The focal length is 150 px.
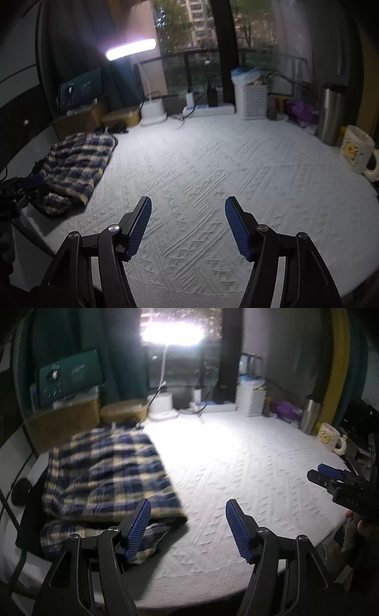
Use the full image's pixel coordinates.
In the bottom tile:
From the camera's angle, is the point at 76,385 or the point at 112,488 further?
the point at 76,385

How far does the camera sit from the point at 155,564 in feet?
0.512

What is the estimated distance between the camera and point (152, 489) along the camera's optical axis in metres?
0.231

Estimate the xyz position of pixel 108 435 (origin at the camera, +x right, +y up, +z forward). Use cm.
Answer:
(-17.2, 6.1, 27.3)

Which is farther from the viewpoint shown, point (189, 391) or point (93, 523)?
point (189, 391)

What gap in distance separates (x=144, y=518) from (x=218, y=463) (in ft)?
0.783

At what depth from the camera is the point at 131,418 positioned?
41.5 cm

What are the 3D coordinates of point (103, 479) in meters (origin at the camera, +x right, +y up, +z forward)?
(-0.147, -0.026, 0.221)

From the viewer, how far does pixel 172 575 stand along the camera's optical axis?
0.147 m

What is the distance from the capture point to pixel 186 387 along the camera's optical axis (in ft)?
1.728

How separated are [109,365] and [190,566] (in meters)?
0.594

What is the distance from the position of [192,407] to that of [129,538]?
542 mm

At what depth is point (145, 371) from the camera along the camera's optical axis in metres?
0.409

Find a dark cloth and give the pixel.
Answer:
(33, 512)

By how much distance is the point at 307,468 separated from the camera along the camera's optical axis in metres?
0.303

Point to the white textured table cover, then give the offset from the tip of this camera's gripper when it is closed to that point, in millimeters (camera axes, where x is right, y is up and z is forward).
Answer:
[248,474], offset (127, 15, 160)

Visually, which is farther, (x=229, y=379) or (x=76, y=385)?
(x=229, y=379)

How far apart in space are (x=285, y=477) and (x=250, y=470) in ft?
0.293

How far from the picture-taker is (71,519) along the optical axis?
150 mm
